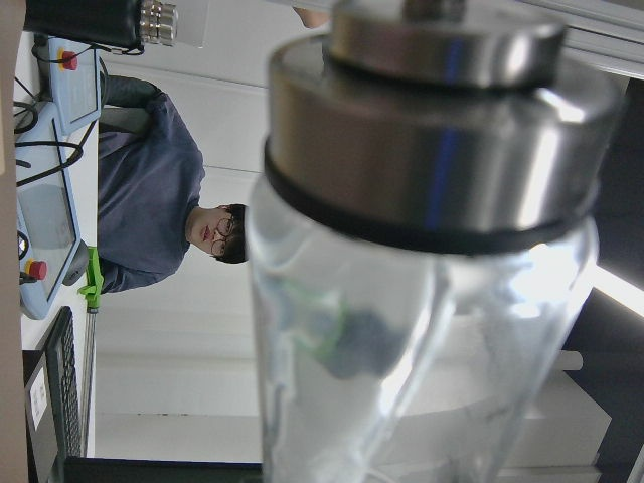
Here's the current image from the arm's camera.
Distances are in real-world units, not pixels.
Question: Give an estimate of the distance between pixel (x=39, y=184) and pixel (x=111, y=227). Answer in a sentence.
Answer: distance from pixel (x=39, y=184) to pixel (x=111, y=227) is roughly 68.9 centimetres

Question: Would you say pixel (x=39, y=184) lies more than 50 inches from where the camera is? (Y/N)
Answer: N

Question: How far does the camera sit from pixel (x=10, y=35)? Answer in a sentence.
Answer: The camera sees pixel (x=10, y=35) at a depth of 39.9 centimetres.

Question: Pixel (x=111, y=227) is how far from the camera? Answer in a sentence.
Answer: The camera is separated from pixel (x=111, y=227) by 137.0 centimetres.

